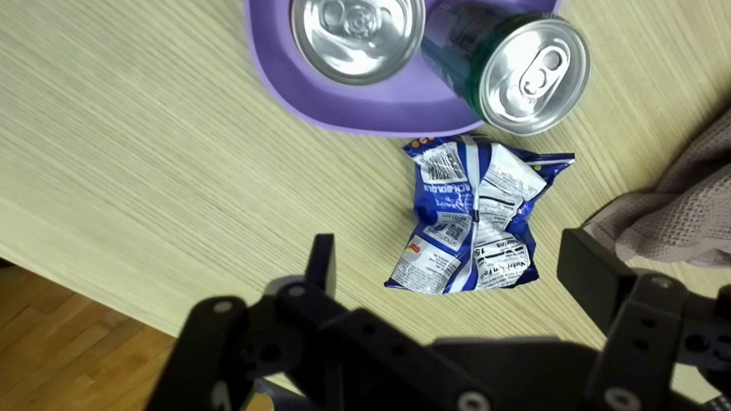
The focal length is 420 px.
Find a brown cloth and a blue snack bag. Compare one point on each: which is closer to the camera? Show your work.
Brown cloth: at (666, 224), depth: about 33.6 cm
Blue snack bag: at (483, 181), depth: about 30.5 cm
Depths: 30.5 < 33.6
Closer to the camera: blue snack bag
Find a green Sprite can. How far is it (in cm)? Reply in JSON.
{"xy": [506, 55], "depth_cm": 18.6}
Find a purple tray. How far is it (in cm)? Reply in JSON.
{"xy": [407, 106], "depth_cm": 30.1}
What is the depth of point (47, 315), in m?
1.296
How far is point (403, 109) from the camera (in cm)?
30.0
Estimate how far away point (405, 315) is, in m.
0.433
